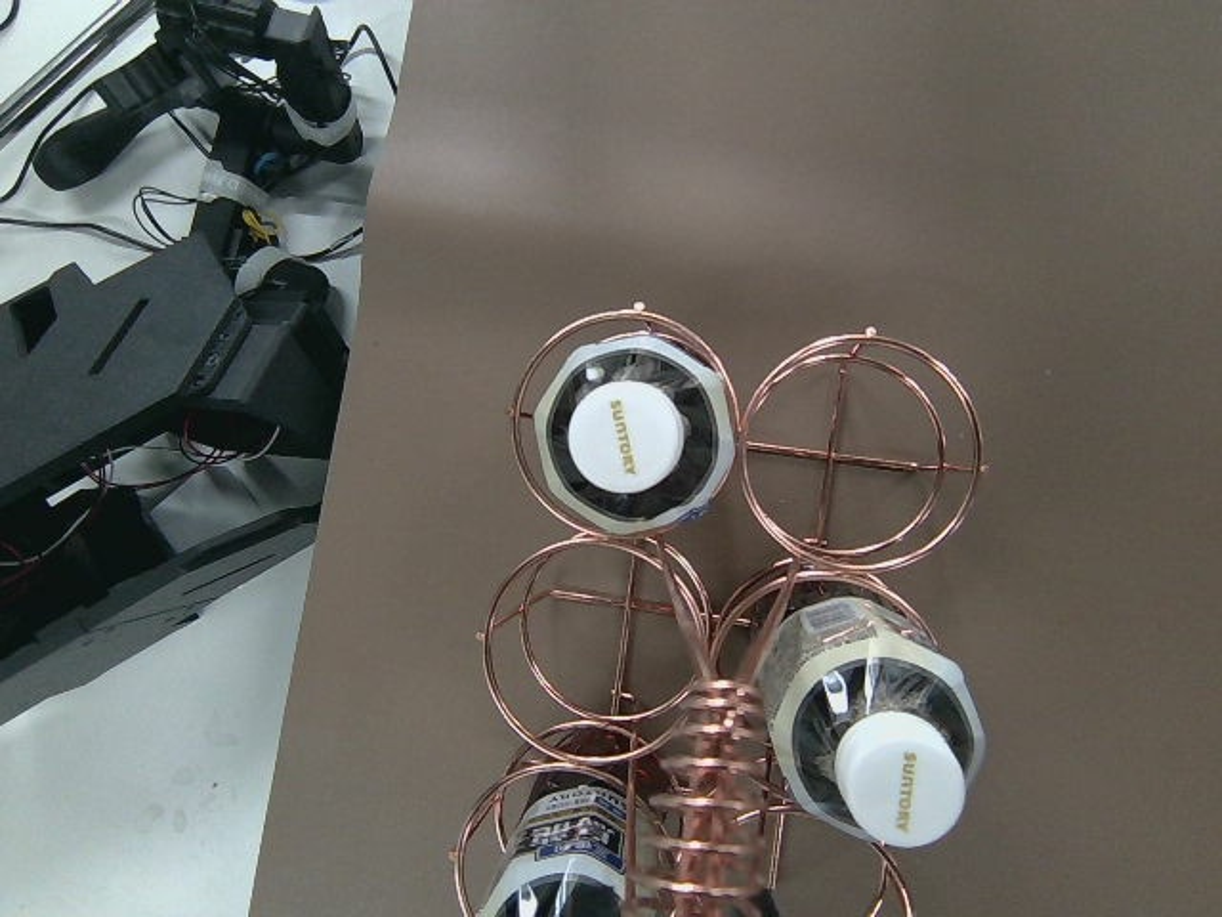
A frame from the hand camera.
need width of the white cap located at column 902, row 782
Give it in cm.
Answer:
Approximately 2.9 cm.
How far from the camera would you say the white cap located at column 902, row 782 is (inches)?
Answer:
Approximately 8.7 in.
